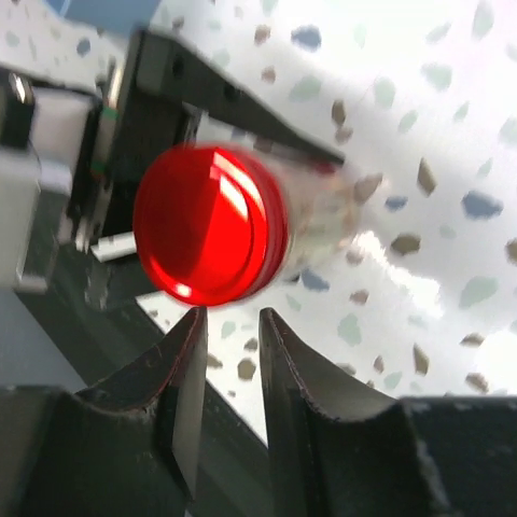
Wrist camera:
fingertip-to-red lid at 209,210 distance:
1.5 in
